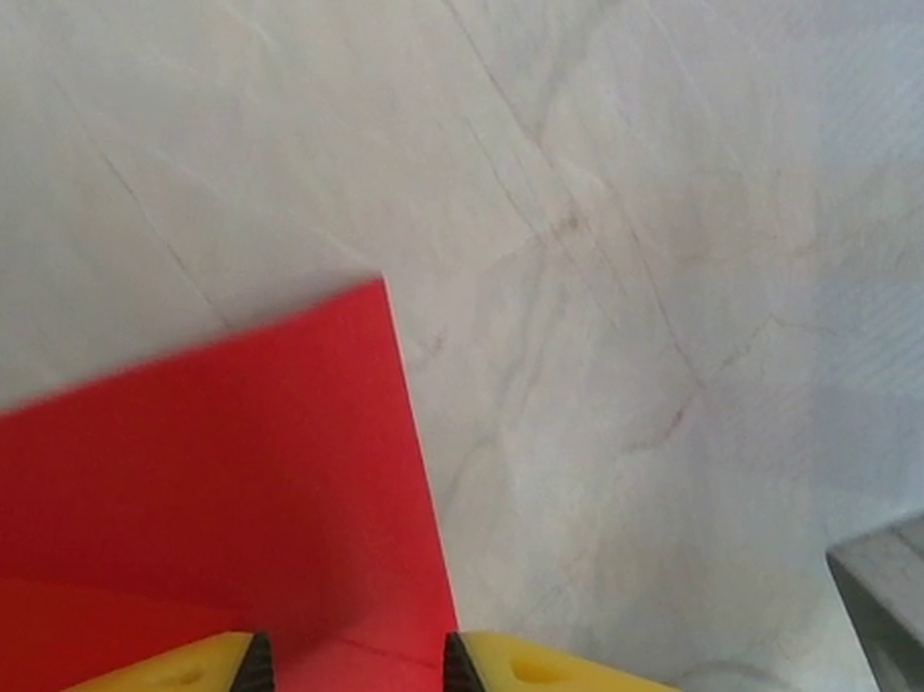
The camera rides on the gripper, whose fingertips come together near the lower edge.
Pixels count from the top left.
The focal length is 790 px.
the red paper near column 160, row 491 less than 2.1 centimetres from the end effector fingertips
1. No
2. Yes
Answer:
1
